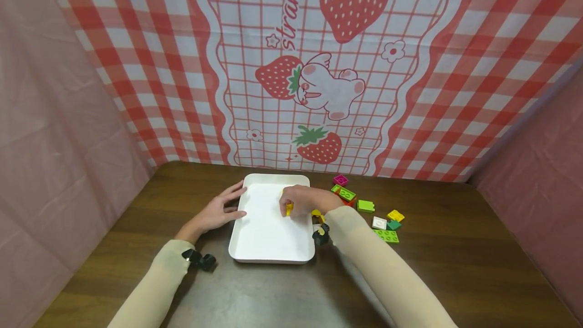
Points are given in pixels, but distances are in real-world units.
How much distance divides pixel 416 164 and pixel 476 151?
0.152 m

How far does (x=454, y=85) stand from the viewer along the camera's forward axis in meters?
0.494

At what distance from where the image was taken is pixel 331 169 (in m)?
0.709

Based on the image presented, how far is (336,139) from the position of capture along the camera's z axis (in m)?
0.627

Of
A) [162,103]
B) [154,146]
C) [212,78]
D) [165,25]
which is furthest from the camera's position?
[154,146]

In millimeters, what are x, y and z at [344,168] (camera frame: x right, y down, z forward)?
(185, 18, 704)

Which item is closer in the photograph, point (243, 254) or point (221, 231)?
point (243, 254)

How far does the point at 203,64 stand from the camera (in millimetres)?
482

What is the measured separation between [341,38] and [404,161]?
1.397 feet

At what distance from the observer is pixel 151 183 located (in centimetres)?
64.8

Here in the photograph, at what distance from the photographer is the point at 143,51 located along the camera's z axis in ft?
1.603

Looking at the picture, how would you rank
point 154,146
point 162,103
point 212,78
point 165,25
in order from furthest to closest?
point 154,146, point 162,103, point 212,78, point 165,25

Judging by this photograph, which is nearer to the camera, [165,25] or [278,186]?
[165,25]

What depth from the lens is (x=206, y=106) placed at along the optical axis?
56.3 centimetres

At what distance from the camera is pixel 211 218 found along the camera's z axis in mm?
490

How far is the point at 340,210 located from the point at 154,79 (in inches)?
21.30

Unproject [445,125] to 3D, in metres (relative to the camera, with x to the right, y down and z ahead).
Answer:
(0.410, -0.108, 0.571)

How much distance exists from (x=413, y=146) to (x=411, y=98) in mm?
163

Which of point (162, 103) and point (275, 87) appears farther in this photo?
point (162, 103)

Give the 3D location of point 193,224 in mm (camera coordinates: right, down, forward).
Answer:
(-200, 146, 474)

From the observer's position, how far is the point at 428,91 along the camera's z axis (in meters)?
0.507

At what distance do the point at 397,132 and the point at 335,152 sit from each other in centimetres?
17.3

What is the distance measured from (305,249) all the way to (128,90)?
1.978 ft
